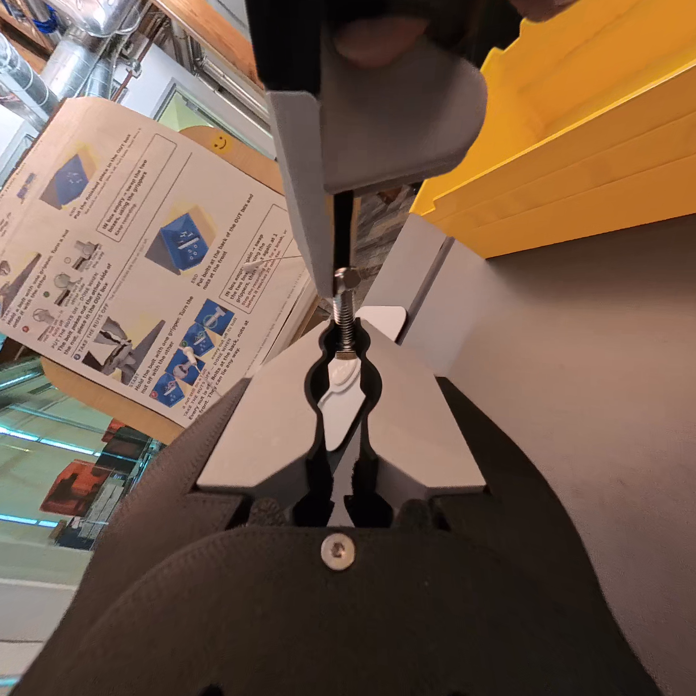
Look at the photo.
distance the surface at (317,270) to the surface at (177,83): 452.8 cm
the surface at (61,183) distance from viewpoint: 32.8 cm
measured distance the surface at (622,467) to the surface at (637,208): 16.6 cm
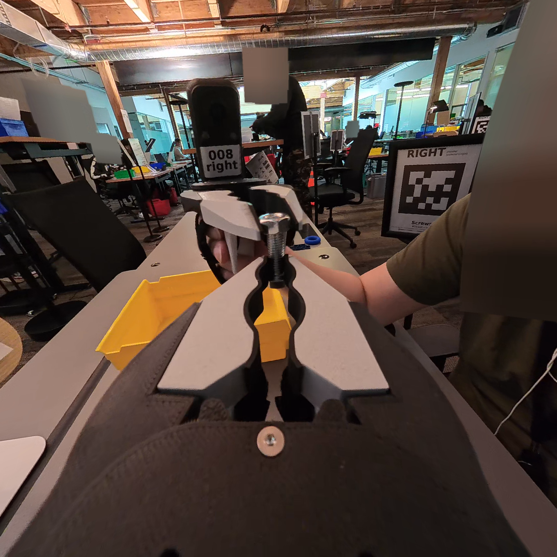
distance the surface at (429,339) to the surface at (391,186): 49.0 cm
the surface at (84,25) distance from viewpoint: 399.0 cm
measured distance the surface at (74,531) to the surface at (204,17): 693.0 cm
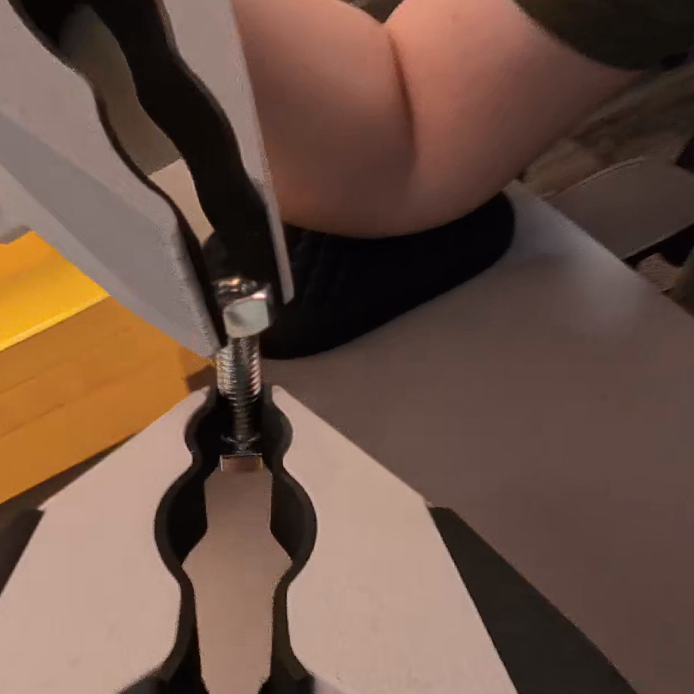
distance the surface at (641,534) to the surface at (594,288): 14.4 cm
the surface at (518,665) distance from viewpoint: 7.0 cm
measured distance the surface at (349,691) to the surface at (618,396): 28.2 cm
